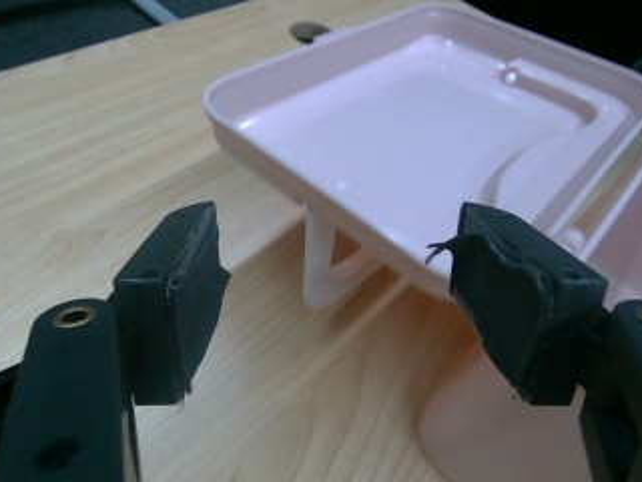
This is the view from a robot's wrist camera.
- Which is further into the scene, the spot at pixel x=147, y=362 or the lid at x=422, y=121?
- The lid at x=422, y=121
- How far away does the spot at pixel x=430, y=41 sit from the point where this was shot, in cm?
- 30 cm
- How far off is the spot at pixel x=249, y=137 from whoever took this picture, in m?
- 0.18 m
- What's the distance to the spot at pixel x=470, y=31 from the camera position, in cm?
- 30 cm
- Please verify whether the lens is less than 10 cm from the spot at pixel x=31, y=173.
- No
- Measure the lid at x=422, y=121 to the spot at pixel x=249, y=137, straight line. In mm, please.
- 115 mm
